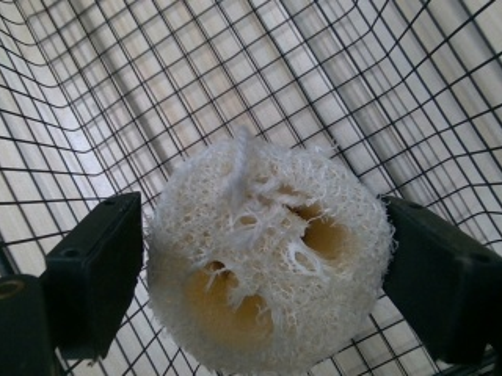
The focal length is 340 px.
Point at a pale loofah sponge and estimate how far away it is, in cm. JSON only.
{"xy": [270, 238], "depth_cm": 6.7}
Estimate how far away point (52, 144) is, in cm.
17.8
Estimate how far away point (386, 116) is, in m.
0.15
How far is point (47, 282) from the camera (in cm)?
6.4
